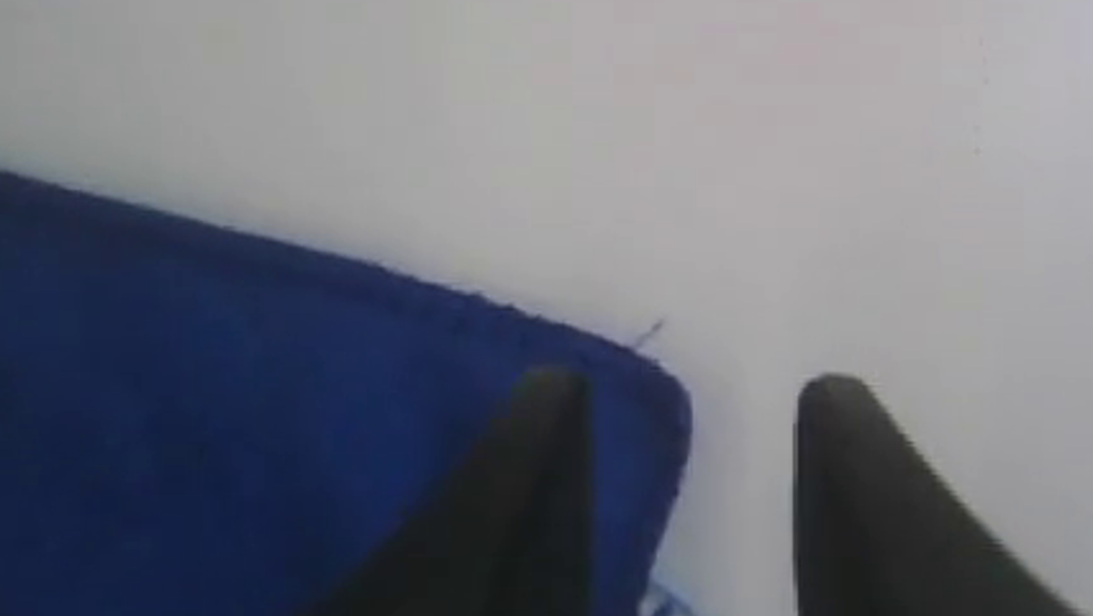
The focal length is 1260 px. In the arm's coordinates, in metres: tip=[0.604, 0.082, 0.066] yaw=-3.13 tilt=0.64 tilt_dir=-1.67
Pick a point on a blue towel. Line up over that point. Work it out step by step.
Blue towel: at (157, 424)
Spot straight below the gripper: (644, 476)
Offset right in the picture ~ -0.065 m
Offset up in the picture ~ 0.006 m
Picture right, in the arm's axes = (cos(yaw), sin(yaw)) = (cos(-3.13), sin(-3.13)) = (-1.000, -0.012)
Picture up, in the arm's axes = (-sin(yaw), cos(yaw)) = (0.012, -1.000)
Move = offset right * picture right + offset up * picture up = -0.065 * (-1.000, -0.012) + 0.006 * (0.012, -1.000) = (0.065, -0.005) m
Target = tip + move = (0.604, 0.082) + (0.065, -0.005) = (0.669, 0.077) m
Length of the move = sqrt(0.065**2 + (-0.005)**2) = 0.065 m
Lined up before the move (within 0.02 m)? 0.065 >= 0.02, so no
